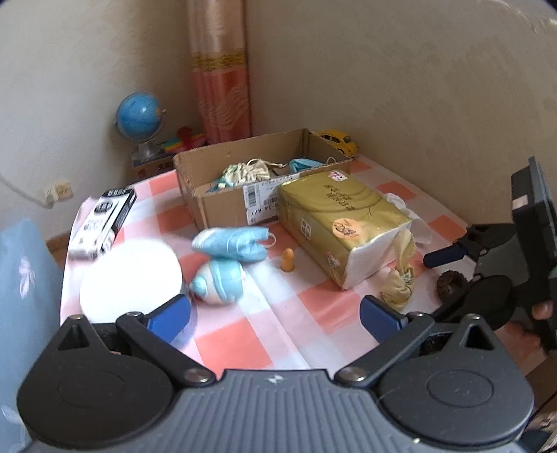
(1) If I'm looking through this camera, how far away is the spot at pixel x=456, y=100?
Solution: From the look of it, the spot at pixel x=456, y=100 is 302 millimeters from the camera.
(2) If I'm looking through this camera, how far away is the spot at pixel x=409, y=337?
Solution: From the look of it, the spot at pixel x=409, y=337 is 73 millimeters from the camera.
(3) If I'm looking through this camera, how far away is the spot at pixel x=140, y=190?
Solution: From the look of it, the spot at pixel x=140, y=190 is 433 millimeters from the camera.
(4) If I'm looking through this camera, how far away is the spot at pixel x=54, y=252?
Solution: From the look of it, the spot at pixel x=54, y=252 is 1045 millimeters from the camera.
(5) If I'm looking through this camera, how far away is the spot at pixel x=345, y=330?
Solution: From the look of it, the spot at pixel x=345, y=330 is 228 millimeters from the camera.
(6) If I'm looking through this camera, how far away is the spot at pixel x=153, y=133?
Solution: From the look of it, the spot at pixel x=153, y=133 is 974 millimeters from the camera.
